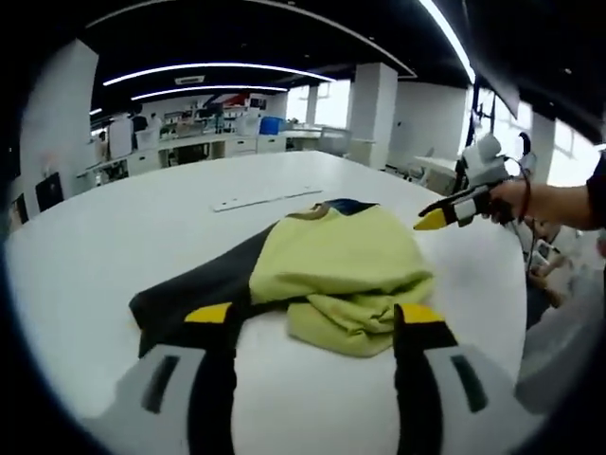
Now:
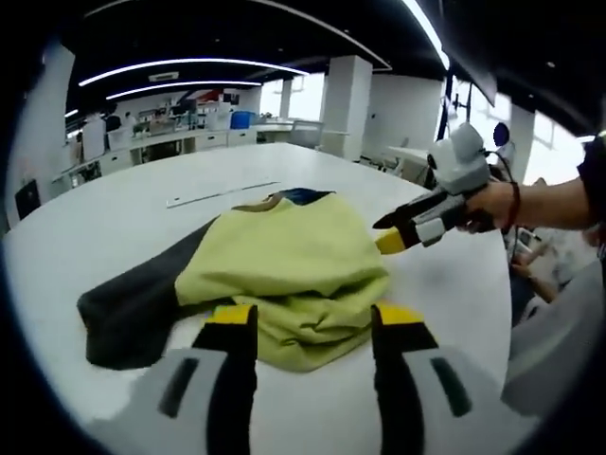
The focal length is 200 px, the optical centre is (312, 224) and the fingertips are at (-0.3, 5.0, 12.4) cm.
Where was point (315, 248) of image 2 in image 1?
[374, 254]
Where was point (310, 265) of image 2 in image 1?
[371, 267]
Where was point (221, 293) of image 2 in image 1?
[294, 292]
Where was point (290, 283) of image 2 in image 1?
[358, 283]
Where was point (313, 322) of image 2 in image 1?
[378, 314]
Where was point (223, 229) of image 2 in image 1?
[283, 235]
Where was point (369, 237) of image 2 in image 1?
[416, 246]
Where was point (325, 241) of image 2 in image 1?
[379, 247]
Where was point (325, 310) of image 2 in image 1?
[387, 304]
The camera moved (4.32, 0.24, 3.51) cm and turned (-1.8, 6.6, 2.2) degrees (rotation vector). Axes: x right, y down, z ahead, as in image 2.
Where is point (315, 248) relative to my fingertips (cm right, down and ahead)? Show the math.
Match in image 1: (374, 254)
Lens distortion: too large to triangulate
Depth by eye ≈ 19.3 cm
Right of the camera = (x - centre x) · depth / focal length = (315 - 312) · 19.3 / 200 = 0.3 cm
Down from the camera = (y - centre y) · depth / focal length = (248 - 224) · 19.3 / 200 = 2.3 cm
From the fingertips = (right, down, depth) - fingertips = (0.3, 2.3, 19.3) - (-0.3, 5.0, 12.4) = (0.6, -2.7, 6.9) cm
Between the fingers? no
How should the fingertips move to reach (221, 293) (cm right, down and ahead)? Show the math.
Match in image 1: (294, 292)
Lens distortion: too large to triangulate
Depth by eye ≈ 15.6 cm
Right of the camera ≈ -8.0 cm
Down from the camera ≈ 6.1 cm
From the fingertips = (right, down, depth) - fingertips = (-8.0, 6.1, 15.6) - (-0.3, 5.0, 12.4) = (-7.7, 1.1, 3.2) cm
Between the fingers? no
